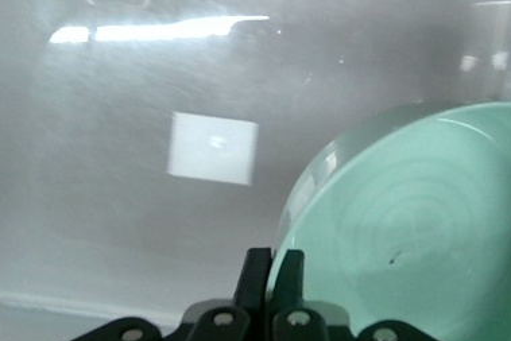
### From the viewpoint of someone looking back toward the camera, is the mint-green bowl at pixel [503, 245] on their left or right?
left

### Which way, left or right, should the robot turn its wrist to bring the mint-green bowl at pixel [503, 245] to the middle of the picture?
right

